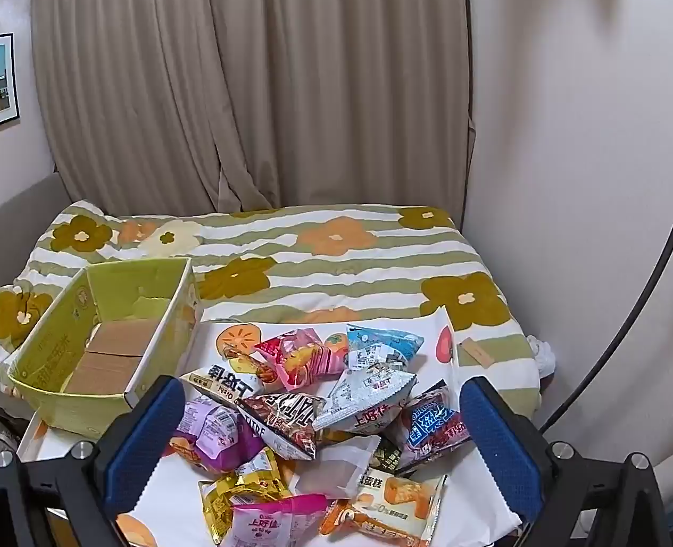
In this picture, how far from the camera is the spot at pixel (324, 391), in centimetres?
40.2 centimetres

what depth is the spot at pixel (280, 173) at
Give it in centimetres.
145.0 centimetres

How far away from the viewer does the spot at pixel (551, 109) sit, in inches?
27.5 inches

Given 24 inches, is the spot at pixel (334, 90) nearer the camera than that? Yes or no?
No

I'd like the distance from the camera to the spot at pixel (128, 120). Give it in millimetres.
1164 millimetres

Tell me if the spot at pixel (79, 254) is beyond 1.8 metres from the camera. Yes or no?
No

